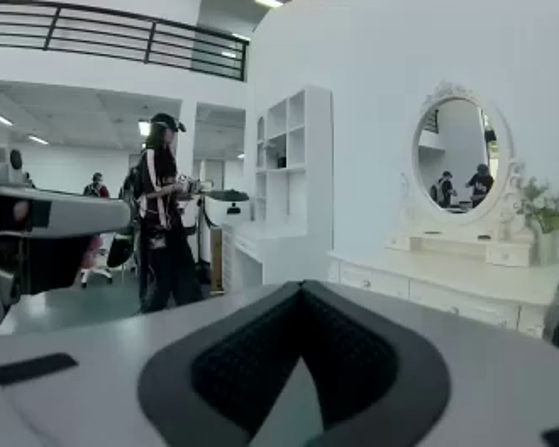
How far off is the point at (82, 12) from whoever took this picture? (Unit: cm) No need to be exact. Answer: 245 centimeters
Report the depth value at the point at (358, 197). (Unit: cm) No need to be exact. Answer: 170 centimeters
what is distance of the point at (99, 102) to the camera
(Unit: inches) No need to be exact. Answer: 128 inches
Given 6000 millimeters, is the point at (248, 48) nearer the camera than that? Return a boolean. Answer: True
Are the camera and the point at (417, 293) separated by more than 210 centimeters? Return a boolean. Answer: False
